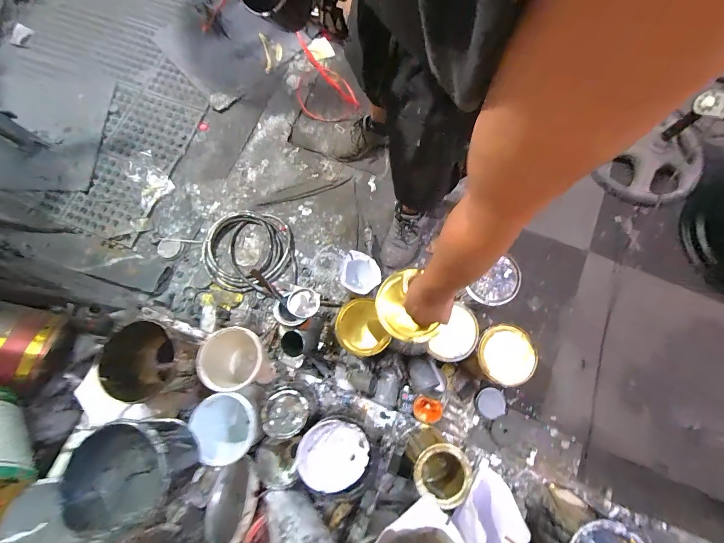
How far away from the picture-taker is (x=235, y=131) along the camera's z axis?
1.384m

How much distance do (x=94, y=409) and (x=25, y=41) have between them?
199.4 centimetres

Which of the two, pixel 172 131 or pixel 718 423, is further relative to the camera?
pixel 172 131

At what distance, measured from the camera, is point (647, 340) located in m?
1.187

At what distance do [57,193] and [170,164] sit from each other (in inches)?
17.89

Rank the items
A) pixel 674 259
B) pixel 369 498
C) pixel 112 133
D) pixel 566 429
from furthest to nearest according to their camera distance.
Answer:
pixel 112 133, pixel 674 259, pixel 566 429, pixel 369 498

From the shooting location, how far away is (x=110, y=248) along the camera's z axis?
1235 mm

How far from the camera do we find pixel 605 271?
47.29 inches

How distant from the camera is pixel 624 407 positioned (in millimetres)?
1094

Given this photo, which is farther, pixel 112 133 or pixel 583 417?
pixel 112 133

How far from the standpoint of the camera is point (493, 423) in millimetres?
1082

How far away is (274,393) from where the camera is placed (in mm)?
480

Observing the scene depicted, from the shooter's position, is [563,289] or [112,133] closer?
[563,289]

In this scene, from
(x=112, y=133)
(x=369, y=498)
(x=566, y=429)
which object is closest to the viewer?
(x=369, y=498)

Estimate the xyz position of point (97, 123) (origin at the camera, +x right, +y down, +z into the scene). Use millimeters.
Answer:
(-1128, -630, 1385)

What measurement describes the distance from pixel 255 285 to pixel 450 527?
93.1 centimetres

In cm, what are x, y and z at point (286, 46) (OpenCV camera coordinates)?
(-33.6, -100.5, 145.1)

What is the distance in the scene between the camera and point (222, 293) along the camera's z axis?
3.825ft

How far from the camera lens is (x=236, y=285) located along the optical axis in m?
1.184

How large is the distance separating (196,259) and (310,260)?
44.7 cm

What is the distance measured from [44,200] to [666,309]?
241.8 centimetres

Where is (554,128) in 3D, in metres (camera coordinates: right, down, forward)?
(0.119, -0.089, 0.202)

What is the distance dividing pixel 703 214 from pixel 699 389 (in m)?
0.647
